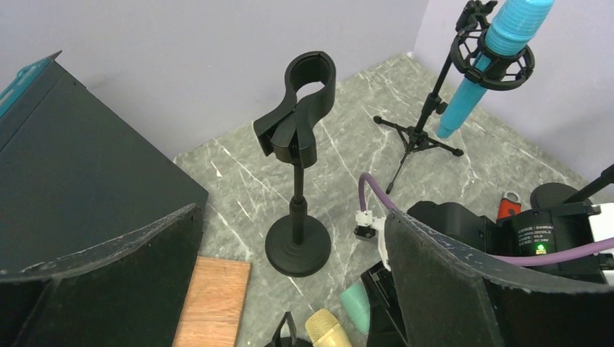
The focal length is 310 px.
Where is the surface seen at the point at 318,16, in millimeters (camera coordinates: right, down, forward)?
(24, -313, 611)

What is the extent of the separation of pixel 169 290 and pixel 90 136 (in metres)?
0.335

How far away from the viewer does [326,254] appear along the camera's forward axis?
513mm

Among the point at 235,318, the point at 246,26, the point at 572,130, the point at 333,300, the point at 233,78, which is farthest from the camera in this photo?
the point at 572,130

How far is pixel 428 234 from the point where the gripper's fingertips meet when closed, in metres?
0.064

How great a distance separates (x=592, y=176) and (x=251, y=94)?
2.411ft

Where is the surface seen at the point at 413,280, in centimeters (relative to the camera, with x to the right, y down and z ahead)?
(3.9, 3.8, 11.3)

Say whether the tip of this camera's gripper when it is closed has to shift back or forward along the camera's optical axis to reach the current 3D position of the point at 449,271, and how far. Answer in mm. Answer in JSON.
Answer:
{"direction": "back", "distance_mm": 62}

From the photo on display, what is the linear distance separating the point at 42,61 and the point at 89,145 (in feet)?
0.317

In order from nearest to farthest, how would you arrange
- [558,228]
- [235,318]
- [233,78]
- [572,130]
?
[558,228] → [235,318] → [233,78] → [572,130]

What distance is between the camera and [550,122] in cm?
66.8

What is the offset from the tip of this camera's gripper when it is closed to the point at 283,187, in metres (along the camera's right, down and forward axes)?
(-0.037, 0.006, 0.447)

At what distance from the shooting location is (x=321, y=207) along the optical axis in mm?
573

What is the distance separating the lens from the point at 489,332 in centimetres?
6.9

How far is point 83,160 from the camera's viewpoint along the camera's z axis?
348 millimetres

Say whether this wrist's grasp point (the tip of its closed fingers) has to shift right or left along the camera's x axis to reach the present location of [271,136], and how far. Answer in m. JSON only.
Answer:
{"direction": "left", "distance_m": 0.023}

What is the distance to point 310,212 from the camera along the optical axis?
1.861 feet

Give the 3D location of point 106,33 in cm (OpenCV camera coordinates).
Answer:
(-27.4, -19.6, 42.5)

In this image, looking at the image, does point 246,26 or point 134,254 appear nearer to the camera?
point 134,254

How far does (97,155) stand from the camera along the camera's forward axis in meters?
0.365

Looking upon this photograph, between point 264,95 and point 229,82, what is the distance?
0.306 ft

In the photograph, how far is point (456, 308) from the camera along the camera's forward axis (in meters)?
0.083

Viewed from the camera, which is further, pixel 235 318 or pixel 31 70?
pixel 235 318

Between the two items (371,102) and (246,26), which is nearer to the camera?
(246,26)

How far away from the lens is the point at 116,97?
48.9 centimetres

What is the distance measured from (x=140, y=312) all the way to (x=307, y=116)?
19.1 centimetres

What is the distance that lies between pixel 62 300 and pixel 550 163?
0.812 meters
